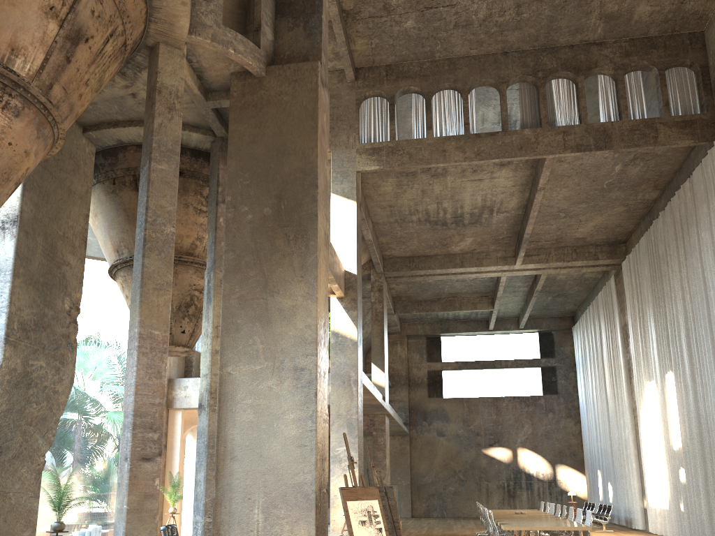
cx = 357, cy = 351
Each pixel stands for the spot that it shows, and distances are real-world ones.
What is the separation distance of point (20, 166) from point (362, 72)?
11220 mm

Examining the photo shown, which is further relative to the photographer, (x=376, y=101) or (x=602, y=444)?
(x=602, y=444)

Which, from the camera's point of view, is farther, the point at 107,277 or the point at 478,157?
the point at 107,277

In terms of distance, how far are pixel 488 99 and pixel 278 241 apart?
1545 centimetres

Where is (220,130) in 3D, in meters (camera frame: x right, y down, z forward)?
(-1.87, -3.01, 8.37)

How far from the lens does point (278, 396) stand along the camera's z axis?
6.48 meters

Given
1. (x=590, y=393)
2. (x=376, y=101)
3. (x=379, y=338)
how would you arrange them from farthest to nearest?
(x=590, y=393), (x=379, y=338), (x=376, y=101)

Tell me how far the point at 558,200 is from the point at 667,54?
4.45 m

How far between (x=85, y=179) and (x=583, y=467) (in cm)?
2539

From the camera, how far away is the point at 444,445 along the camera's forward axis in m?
29.3

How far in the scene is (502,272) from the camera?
70.9ft

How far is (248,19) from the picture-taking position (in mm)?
9285

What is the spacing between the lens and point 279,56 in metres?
7.58

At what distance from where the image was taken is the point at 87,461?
4840 centimetres

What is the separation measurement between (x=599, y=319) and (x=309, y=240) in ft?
64.3

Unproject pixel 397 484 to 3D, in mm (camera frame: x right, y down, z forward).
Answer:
(1892, 6275, 28923)

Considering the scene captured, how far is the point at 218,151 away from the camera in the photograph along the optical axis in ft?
27.9

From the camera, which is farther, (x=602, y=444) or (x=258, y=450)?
(x=602, y=444)

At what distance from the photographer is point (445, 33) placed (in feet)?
45.7

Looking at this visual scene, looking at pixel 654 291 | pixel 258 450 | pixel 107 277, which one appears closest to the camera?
pixel 258 450

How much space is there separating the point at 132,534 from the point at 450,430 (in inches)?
972

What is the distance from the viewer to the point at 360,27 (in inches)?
541

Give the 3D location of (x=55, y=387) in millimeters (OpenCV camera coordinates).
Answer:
(-3827, 466, 7777)
